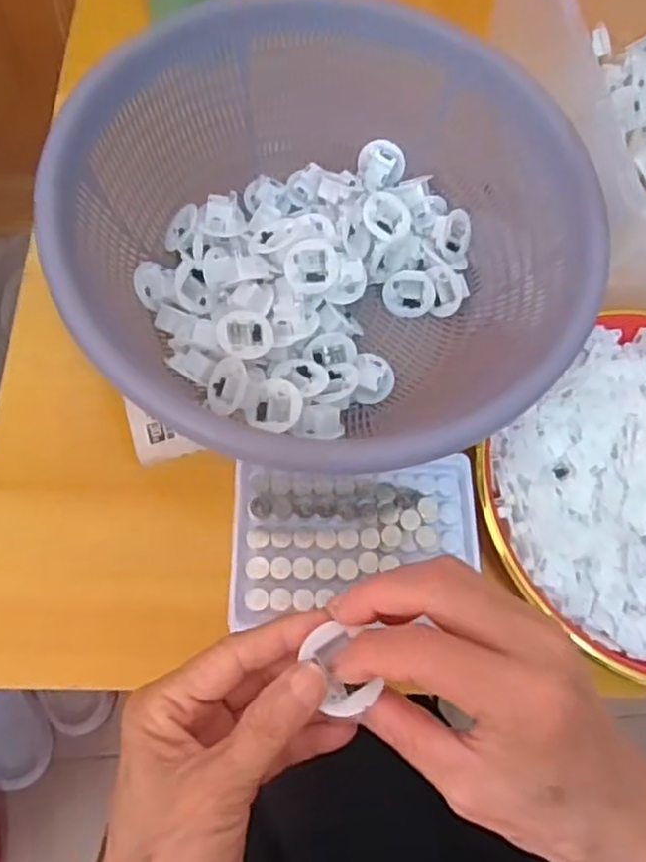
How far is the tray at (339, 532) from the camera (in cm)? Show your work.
Edges: (231, 549), (478, 540)
Actual size ≈ 13.0 cm
Size in pixels = √((478 − 231)² + (549 − 540)²) = 247 px
Focal length ≈ 700 px
Distance = focal length × actual size ÷ size in pixels = 700 × 13.0 ÷ 247 = 36.8 cm
